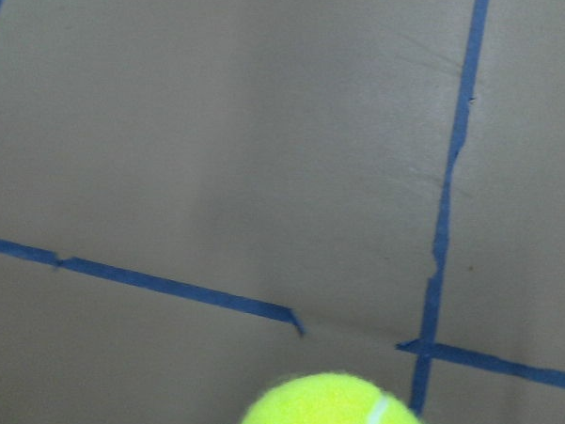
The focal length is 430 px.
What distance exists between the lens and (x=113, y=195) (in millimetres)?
334

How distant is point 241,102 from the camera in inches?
13.24

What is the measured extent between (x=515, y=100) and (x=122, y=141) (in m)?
0.296

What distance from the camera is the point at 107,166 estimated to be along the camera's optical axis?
1.112 ft

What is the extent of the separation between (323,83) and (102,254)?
0.690 ft

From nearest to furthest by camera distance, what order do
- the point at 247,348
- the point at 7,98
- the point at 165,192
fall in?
the point at 247,348 → the point at 165,192 → the point at 7,98

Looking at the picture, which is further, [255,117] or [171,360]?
[255,117]

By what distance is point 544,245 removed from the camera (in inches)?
11.29

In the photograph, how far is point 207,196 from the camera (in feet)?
1.064

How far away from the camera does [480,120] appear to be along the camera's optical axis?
310mm

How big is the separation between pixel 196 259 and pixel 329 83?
16.5 centimetres

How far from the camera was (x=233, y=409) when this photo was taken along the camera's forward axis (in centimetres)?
29.1

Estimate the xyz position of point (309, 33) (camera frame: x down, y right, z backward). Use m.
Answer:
(-0.140, 0.021, -0.341)

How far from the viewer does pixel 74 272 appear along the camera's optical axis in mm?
325

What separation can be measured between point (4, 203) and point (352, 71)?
0.949 feet

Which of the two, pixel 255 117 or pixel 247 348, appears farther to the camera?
pixel 255 117

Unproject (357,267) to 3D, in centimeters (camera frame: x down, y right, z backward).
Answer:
(3.8, 5.2, -30.0)

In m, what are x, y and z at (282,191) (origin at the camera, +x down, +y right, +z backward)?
(-0.015, 0.000, -0.318)

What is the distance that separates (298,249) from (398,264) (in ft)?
0.228

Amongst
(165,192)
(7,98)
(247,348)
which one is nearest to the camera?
(247,348)

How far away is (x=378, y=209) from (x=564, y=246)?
124 mm

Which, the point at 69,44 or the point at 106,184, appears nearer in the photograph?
the point at 106,184

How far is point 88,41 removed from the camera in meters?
0.365
